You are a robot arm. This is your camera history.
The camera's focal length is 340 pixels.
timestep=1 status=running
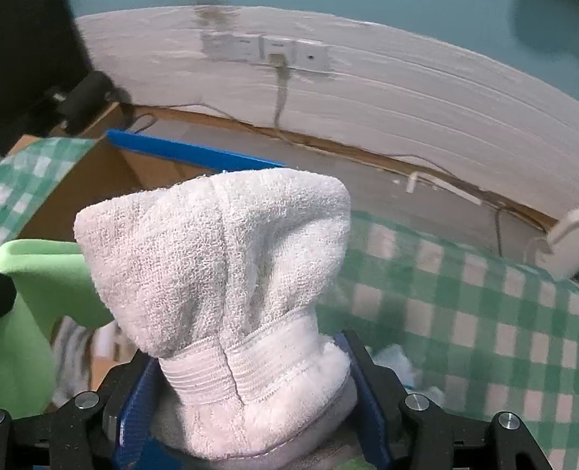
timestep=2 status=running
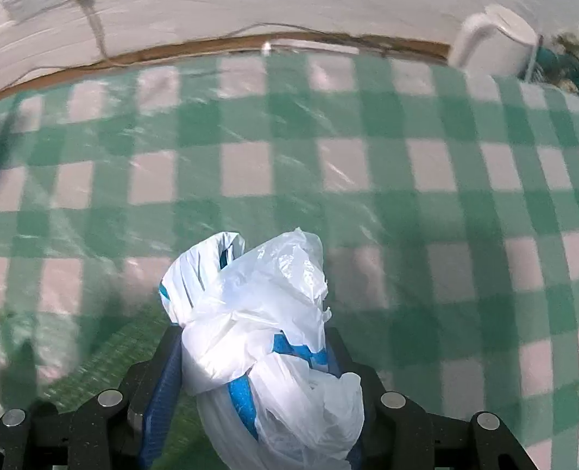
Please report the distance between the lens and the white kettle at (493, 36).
It's about 46.1 centimeters away.
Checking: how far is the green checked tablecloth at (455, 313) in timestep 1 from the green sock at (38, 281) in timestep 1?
Around 36.6 centimeters.
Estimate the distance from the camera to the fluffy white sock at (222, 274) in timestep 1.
8.4 centimeters, roughly.
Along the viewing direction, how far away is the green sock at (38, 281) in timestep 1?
It's 11.7 centimeters away.
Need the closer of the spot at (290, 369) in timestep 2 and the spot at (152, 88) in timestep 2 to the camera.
the spot at (290, 369) in timestep 2
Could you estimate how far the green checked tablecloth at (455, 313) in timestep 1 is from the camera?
32.7 centimeters.
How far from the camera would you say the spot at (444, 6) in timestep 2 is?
Its depth is about 57.8 centimeters.
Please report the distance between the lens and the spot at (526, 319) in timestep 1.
I'd estimate 31.9 centimeters.
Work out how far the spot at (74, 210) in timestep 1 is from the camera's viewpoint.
Around 31.0 centimeters.
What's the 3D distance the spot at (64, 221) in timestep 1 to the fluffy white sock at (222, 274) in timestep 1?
About 31.0 centimeters apart.
